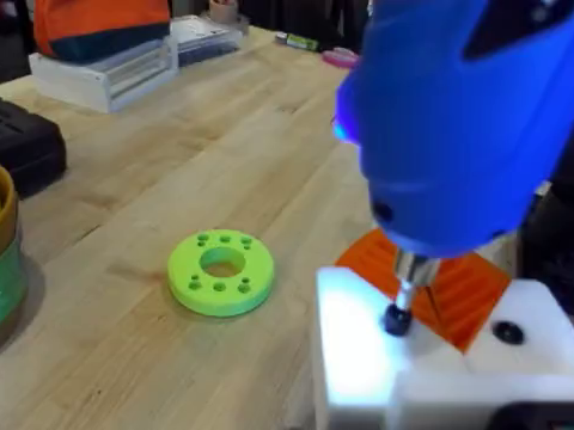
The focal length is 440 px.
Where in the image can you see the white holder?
(355, 346)

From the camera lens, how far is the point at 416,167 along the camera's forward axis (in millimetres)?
83

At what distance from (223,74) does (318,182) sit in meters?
0.339

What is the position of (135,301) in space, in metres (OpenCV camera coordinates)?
(-0.120, 0.069, 0.347)

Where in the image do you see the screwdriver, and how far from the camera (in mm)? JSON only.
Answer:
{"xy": [458, 120], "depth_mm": 75}

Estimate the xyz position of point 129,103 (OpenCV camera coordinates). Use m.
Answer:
(-0.220, -0.157, 0.618)

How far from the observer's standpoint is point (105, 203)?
0.438 metres

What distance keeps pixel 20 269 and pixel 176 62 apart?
0.505 meters

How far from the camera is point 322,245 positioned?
1.417 feet

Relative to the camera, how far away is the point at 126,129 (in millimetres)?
560

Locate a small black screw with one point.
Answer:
(398, 321)

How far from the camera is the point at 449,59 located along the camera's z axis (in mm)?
70

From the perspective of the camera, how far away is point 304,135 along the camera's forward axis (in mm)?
612

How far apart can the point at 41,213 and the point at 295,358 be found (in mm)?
277

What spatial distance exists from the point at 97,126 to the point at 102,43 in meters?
0.119

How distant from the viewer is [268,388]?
0.991ft

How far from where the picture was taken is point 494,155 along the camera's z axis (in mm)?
77

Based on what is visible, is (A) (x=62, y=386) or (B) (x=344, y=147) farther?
(B) (x=344, y=147)

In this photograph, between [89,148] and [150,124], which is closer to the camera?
[89,148]

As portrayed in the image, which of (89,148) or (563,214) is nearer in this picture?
(563,214)
